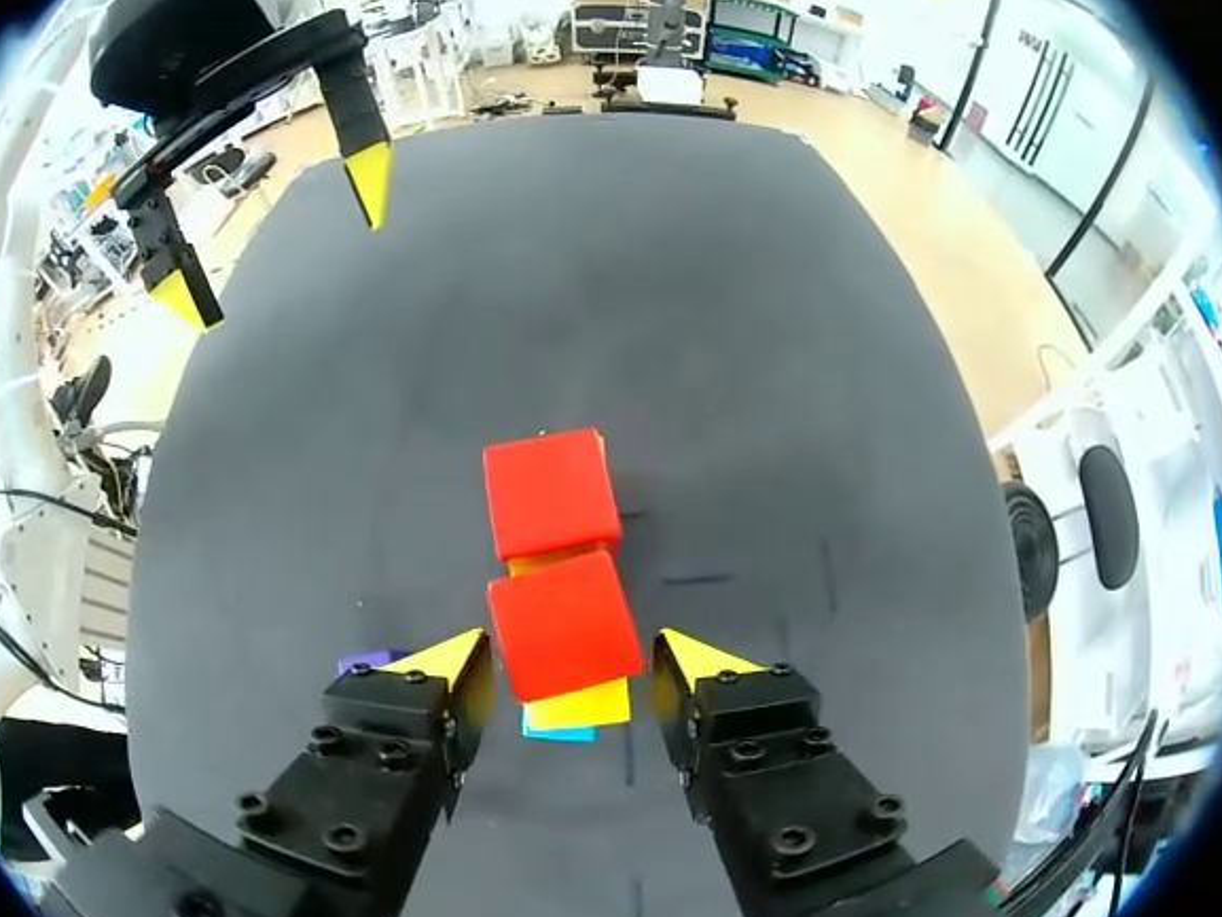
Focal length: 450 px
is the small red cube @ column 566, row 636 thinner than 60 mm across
yep
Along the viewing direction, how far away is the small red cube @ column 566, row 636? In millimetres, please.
~96 mm
